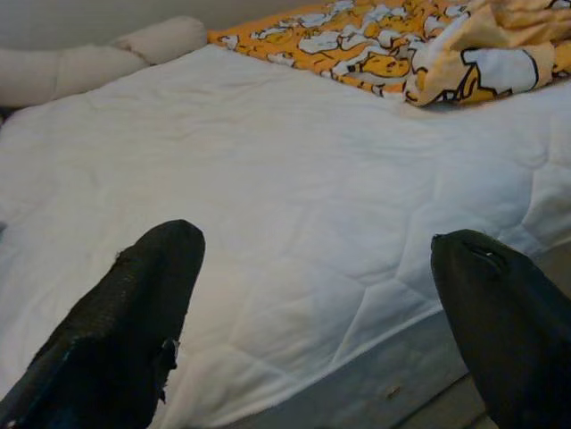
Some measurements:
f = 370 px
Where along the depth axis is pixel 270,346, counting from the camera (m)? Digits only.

0.384

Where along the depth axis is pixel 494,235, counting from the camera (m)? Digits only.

0.459

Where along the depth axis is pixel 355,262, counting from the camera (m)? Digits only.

0.419

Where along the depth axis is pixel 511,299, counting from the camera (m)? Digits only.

0.069

